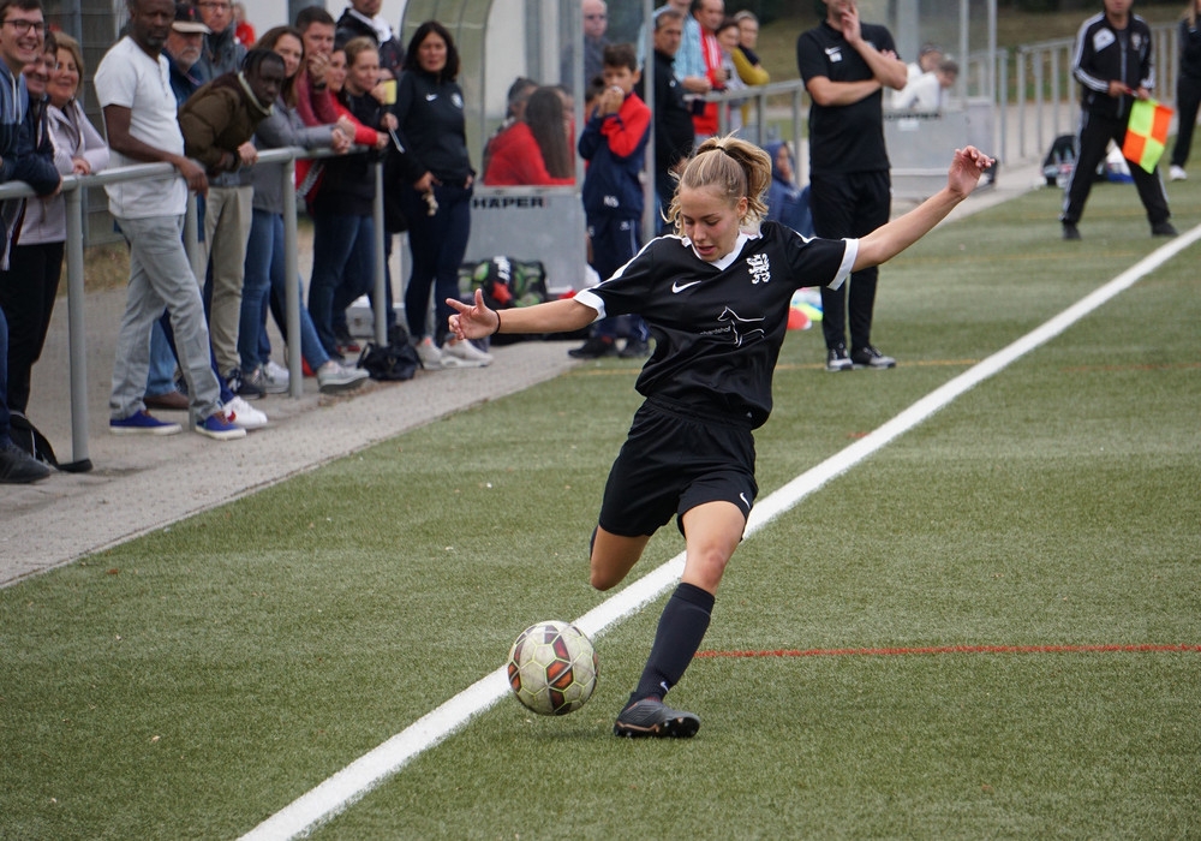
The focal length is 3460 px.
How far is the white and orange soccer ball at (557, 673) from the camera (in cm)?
971.9
